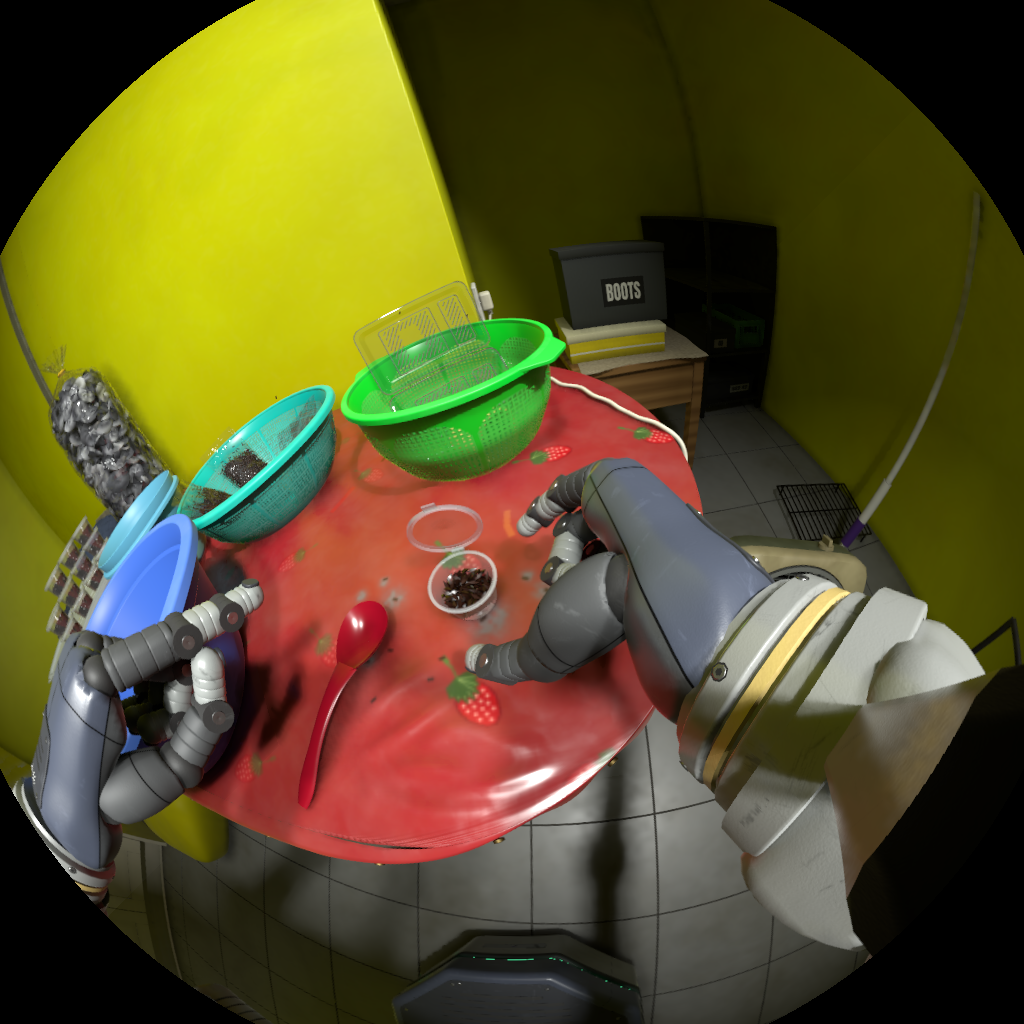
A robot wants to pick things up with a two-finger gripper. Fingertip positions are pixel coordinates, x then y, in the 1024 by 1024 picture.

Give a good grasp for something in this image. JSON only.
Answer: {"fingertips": [[325, 677], [371, 701]]}

